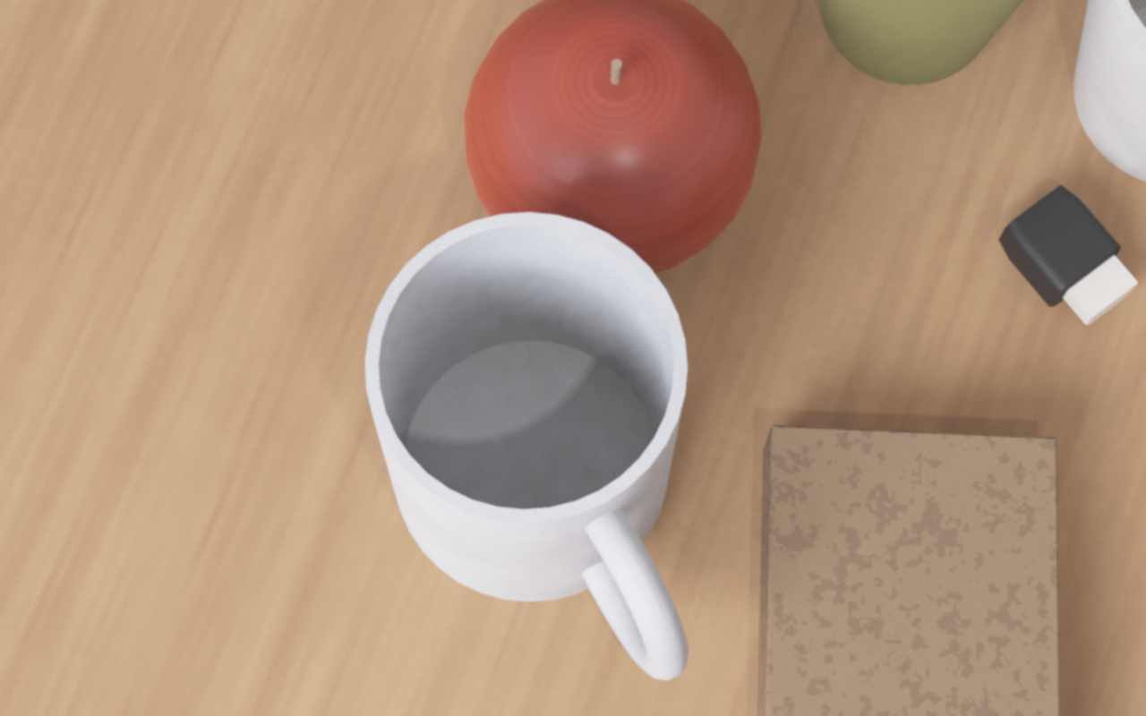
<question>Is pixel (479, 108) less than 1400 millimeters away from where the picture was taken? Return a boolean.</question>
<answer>true</answer>
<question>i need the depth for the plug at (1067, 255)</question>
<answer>Roughly 646 millimeters.</answer>
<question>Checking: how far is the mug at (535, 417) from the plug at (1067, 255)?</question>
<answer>Approximately 148 millimeters.</answer>
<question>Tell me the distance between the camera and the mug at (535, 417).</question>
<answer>Depth: 646 millimeters.</answer>
